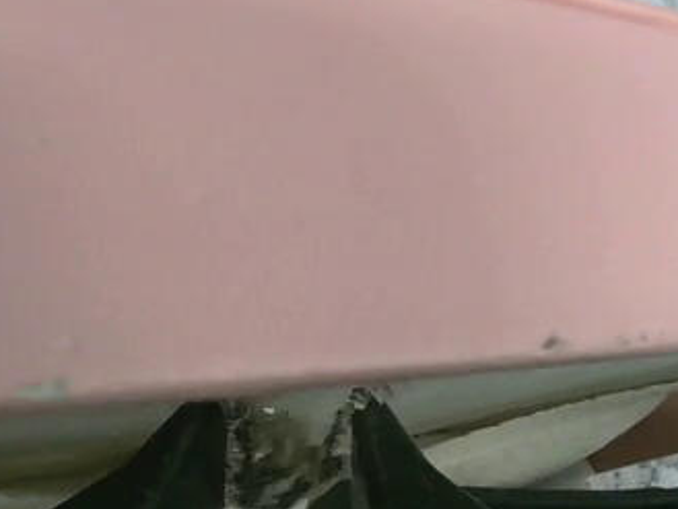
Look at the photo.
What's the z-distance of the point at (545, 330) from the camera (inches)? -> around 3.8 inches
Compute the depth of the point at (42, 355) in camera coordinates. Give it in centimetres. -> around 7.4 centimetres
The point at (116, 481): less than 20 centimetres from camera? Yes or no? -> yes
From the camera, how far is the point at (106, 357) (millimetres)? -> around 76 millimetres
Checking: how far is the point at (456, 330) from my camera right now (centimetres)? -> around 9.3 centimetres
